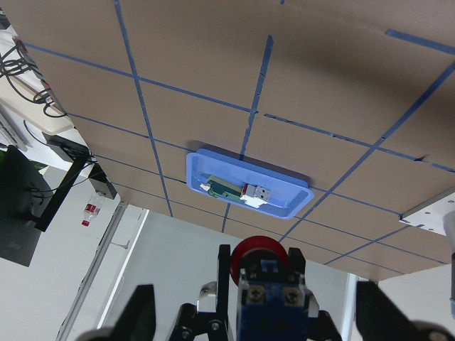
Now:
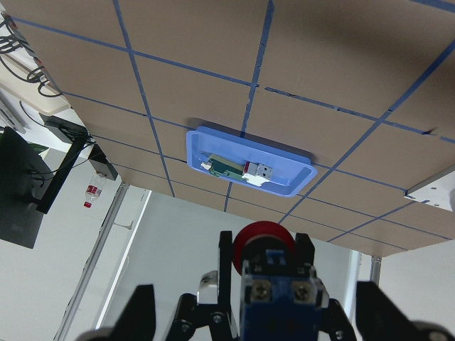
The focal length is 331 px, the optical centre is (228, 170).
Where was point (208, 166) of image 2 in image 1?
[207, 187]
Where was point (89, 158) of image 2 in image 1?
[89, 177]
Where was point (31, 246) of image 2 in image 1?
[27, 264]
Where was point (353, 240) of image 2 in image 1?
[350, 263]
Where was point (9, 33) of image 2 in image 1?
[19, 57]
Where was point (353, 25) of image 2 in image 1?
[347, 59]
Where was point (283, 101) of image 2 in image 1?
[281, 126]
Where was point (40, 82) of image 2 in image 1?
[45, 103]
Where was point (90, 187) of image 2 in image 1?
[89, 205]
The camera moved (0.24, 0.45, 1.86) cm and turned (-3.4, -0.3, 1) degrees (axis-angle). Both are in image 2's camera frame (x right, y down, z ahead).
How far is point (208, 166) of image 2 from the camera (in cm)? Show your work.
Same point in image 1: (207, 187)
Lens distortion: small
Corrected for the turn = (207, 187) rotated by (3.4, 0.3, -1) degrees = (209, 168)
Parallax in y = 168 - 166 = 2 px, too small to triangulate
Depth ~ 94.8 cm
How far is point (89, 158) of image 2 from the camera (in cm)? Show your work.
Same point in image 1: (89, 177)
Lens distortion: small
Corrected for the turn = (89, 177) rotated by (3.4, 0.3, -1) degrees = (91, 160)
Parallax in x = 91 - 89 = 2 px, too small to triangulate
Depth ~ 137.8 cm
